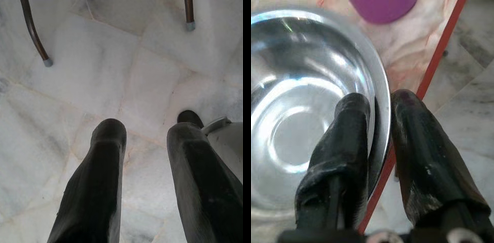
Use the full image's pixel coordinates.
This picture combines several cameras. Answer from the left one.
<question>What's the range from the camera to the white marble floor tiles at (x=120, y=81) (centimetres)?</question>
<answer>About 63.4 cm.</answer>
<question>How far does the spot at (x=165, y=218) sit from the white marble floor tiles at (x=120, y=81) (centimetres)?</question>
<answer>Just about 44.8 cm.</answer>
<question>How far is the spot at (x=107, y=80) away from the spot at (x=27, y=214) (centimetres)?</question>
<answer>~55.2 cm</answer>
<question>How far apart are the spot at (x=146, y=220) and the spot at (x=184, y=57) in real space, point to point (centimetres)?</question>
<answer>It comes to 51.6 cm.</answer>
